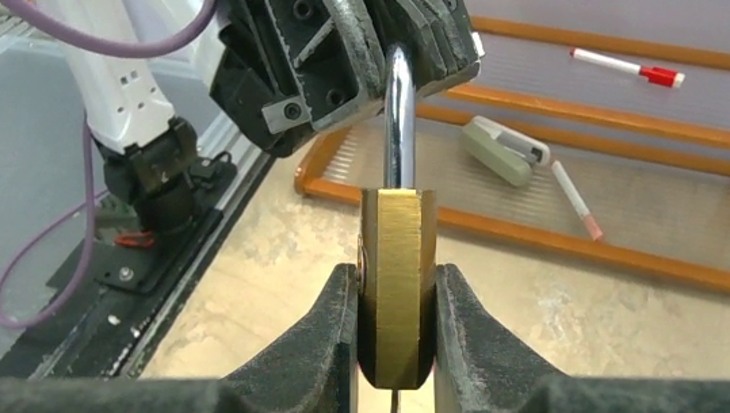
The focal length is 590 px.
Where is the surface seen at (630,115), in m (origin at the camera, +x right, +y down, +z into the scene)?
(0.242, -0.083, 0.521)

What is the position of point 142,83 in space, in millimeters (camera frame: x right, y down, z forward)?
(-197, -110, 539)

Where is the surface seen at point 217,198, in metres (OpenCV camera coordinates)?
(-0.171, -0.009, 0.701)

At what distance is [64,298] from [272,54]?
50.9 centimetres

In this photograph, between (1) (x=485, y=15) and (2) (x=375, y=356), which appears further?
(1) (x=485, y=15)

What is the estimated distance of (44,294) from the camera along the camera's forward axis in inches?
24.60

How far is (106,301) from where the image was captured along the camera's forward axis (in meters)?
0.61

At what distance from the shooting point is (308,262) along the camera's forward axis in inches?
25.00

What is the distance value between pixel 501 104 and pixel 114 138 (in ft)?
1.16

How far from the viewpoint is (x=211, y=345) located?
0.57m

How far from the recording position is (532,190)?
2.189ft

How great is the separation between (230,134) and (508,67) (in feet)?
1.22

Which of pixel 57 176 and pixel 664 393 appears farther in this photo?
pixel 57 176

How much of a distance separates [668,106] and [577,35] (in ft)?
0.39

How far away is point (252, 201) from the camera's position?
70.6 centimetres

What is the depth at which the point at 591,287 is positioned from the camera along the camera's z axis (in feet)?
1.90

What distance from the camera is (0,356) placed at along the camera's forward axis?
0.58 m

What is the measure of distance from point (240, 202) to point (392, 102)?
1.934 ft

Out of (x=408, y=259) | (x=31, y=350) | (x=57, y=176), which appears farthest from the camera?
(x=57, y=176)

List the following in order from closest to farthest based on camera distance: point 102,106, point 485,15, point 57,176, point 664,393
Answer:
1. point 664,393
2. point 102,106
3. point 485,15
4. point 57,176

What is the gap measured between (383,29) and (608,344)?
47.6 centimetres

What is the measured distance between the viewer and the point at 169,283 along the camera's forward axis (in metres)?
0.62

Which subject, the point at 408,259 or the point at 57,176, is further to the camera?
the point at 57,176
